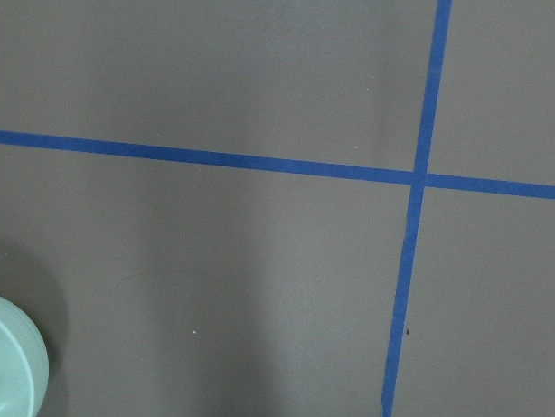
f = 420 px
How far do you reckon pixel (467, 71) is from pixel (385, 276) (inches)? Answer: Around 6.4 inches, point to point.
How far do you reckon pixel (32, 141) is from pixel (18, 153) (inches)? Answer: Around 0.6 inches, point to point.
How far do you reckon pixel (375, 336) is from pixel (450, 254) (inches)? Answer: Around 3.4 inches, point to point.
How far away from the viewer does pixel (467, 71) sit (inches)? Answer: Its depth is about 11.8 inches.
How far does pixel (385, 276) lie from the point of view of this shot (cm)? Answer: The camera is 32.1 centimeters from pixel (385, 276).
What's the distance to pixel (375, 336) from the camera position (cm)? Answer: About 32.8 centimeters from the camera.
